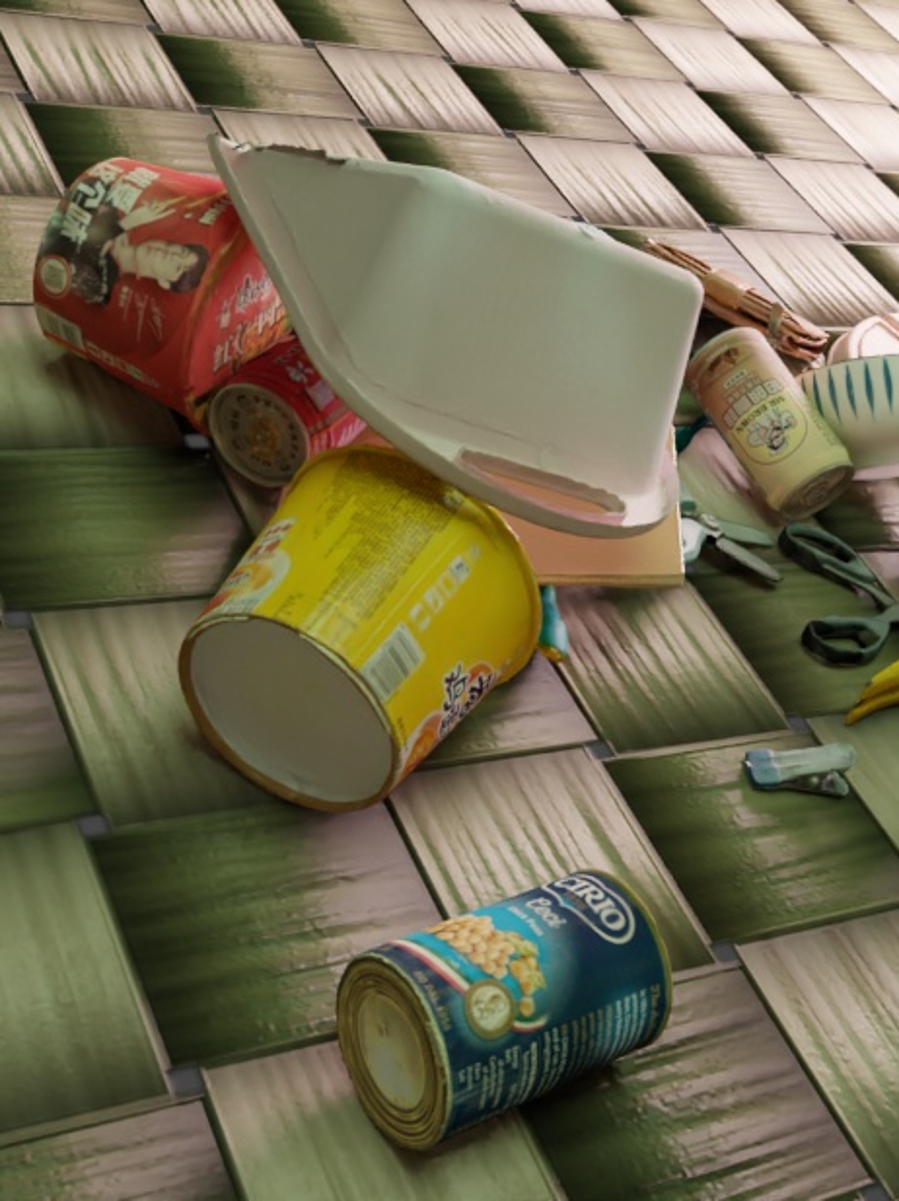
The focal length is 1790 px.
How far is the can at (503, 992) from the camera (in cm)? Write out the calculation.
Edges: (346, 1071), (662, 944)
Physical size across the line of sight ≈ 13.1 cm
Size in the image = √((662 - 346)² + (1071 - 944)²) = 341 px
Depth = focal length · physical size / size in the image = 1790 · 13.1 / 341 = 68.8 cm
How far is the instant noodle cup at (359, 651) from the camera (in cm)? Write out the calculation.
Edges: (461, 491), (257, 785)
Physical size across the line of sight ≈ 15.7 cm
Size in the image = √((461 - 257)² + (785 - 491)²) = 358 px
Depth = focal length · physical size / size in the image = 1790 · 15.7 / 358 = 78.5 cm
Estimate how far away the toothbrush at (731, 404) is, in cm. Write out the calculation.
Edges: (746, 335), (746, 459)
Physical size across the line of sight ≈ 8.1 cm
Size in the image = 459 - 335 = 124 px
Depth = focal length · physical size / size in the image = 1790 · 8.1 / 124 = 116.9 cm
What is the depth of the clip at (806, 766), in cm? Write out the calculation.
Edges: (743, 762), (855, 762)
Physical size across the line of sight ≈ 5.7 cm
Size in the image = 855 - 743 = 112 px
Depth = focal length · physical size / size in the image = 1790 · 5.7 / 112 = 91.1 cm
